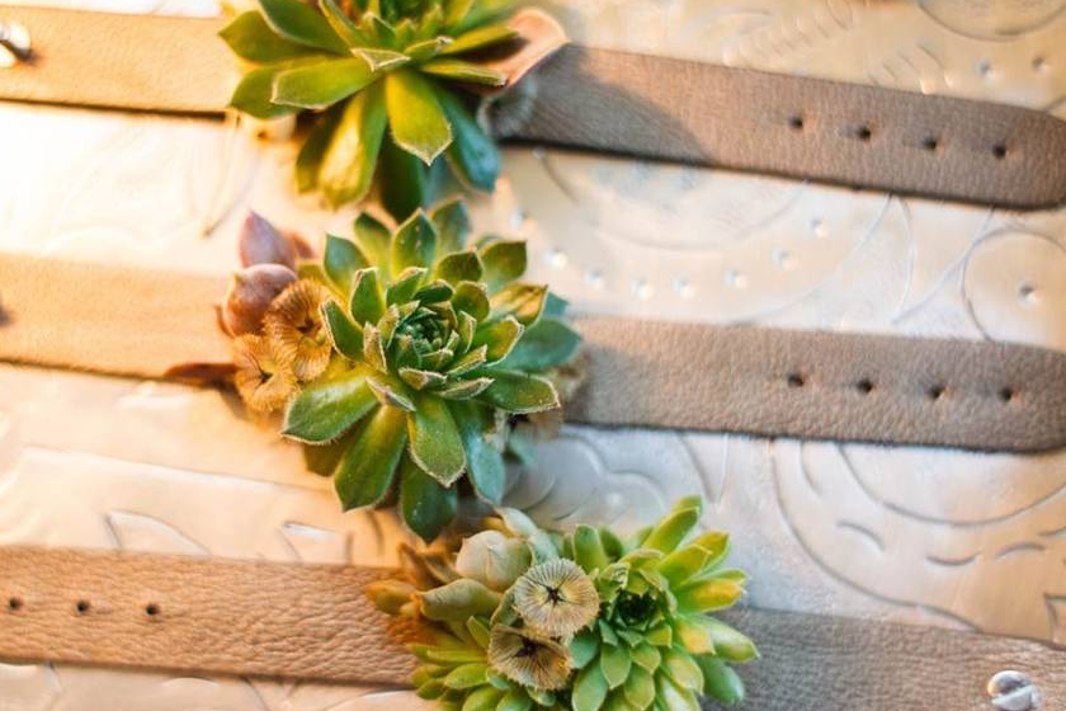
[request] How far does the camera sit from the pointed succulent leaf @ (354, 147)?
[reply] 264 mm
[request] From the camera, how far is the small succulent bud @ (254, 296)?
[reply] 250 mm
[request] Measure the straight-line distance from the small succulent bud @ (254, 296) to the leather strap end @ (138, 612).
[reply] 64 mm
